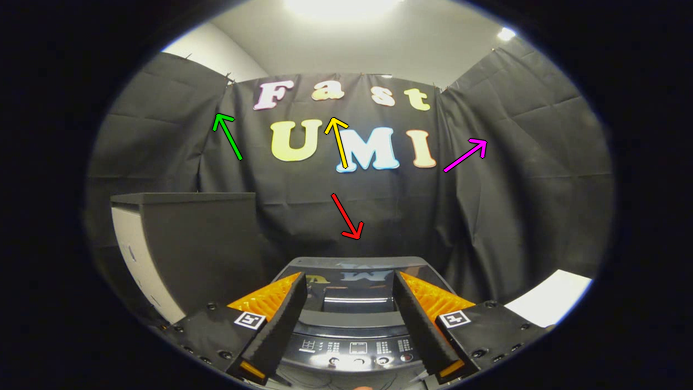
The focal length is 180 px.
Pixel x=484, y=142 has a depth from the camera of 86.5cm.
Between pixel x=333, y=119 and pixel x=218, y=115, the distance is 81.8cm.
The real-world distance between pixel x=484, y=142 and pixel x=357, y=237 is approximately 105.9cm.
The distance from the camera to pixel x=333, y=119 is 107.0cm.
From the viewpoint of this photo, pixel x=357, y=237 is 95.5cm away.
